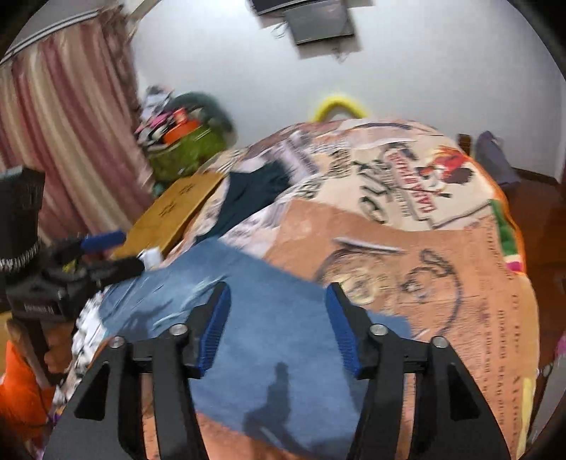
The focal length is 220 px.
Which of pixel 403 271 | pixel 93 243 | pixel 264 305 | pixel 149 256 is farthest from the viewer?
pixel 149 256

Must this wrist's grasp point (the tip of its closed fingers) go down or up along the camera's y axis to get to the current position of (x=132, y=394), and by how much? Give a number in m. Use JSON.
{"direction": "down", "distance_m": 0.020}

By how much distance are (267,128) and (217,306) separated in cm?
174.5

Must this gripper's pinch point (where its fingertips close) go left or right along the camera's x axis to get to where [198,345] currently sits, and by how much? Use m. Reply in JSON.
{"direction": "left", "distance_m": 0.029}

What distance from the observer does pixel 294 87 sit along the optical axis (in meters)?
1.28

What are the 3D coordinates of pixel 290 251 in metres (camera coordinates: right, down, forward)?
(0.023, 0.027, 0.360)

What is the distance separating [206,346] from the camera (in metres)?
0.07

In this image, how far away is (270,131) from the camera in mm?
1609

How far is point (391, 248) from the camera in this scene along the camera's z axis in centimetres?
33.8

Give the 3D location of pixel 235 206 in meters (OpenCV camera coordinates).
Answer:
(-0.114, -0.081, 0.604)

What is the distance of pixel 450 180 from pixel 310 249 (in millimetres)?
378

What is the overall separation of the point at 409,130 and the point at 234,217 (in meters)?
0.62

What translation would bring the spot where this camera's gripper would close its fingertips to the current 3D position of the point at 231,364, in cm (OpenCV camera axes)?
(-4.7, 9.6, 6.4)

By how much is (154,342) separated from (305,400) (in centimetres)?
16.3

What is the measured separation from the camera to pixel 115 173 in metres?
1.36

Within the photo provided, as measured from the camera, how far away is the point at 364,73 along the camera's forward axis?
103.3 centimetres

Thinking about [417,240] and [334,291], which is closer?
[334,291]

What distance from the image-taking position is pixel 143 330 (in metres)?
0.24

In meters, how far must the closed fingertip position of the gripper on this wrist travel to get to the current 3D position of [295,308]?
0.14

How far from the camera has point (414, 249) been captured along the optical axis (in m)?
0.32

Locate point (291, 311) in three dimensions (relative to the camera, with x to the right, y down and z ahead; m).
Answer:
(0.018, 0.093, 0.252)

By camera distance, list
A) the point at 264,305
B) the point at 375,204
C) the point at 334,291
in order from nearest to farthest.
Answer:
the point at 334,291 < the point at 264,305 < the point at 375,204

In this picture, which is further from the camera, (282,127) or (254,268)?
(282,127)

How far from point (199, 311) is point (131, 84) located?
238.5 cm

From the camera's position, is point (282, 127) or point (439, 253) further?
point (282, 127)

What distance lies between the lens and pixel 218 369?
0.19 metres

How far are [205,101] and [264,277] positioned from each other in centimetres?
164.8
